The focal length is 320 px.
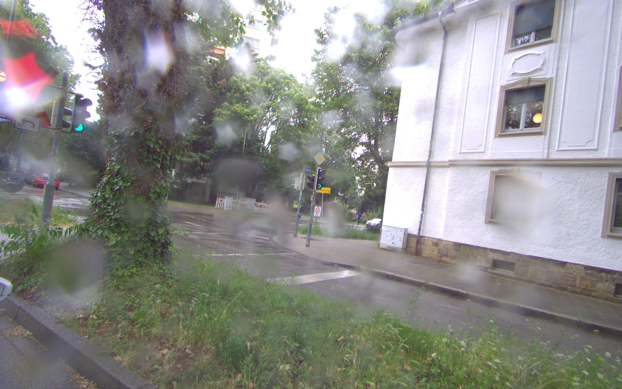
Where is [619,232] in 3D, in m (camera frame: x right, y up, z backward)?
(8.71, -0.81, -9.06)

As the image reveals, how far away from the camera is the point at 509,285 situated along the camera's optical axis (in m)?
9.43

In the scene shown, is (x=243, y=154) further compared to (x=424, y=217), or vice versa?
(x=243, y=154)

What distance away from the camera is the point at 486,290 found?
8.25m

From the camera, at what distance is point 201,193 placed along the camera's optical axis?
4824 cm

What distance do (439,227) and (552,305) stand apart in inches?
222

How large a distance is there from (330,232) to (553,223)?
10251 mm

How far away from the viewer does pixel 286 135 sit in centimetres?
3482

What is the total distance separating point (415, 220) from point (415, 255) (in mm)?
1437

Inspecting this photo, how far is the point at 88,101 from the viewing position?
22.7 feet

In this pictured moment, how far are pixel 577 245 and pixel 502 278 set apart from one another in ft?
7.43

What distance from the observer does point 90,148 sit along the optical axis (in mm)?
37545

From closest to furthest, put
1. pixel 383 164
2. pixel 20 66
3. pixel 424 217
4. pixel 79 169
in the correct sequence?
pixel 20 66
pixel 424 217
pixel 383 164
pixel 79 169

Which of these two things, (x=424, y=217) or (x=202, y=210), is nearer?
(x=424, y=217)

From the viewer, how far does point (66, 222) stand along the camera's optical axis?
9.15 meters

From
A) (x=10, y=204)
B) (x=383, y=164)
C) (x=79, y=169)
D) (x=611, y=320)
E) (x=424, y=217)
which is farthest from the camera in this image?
(x=79, y=169)

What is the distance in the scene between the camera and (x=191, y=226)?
1451 centimetres

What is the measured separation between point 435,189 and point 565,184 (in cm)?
434

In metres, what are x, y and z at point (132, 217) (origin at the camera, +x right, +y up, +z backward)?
(-2.34, -0.18, -4.15)

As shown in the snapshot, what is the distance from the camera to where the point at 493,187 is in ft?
37.4

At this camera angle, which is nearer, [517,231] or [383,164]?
[517,231]

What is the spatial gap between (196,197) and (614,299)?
4709 cm

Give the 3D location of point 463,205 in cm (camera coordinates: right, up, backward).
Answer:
(571, -7, -1210)
